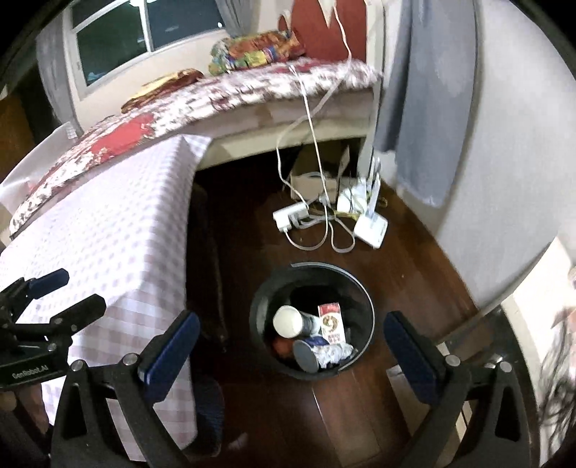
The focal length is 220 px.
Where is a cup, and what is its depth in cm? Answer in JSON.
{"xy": [290, 321], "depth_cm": 47.4}
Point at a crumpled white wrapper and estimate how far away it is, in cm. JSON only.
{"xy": [333, 355], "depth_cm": 40.8}
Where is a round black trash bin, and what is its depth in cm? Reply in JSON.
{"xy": [259, 317], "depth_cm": 42.0}
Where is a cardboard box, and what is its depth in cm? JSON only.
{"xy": [310, 180], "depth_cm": 86.0}
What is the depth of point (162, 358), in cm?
7.0
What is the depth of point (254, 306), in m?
0.415
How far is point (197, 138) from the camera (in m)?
0.581
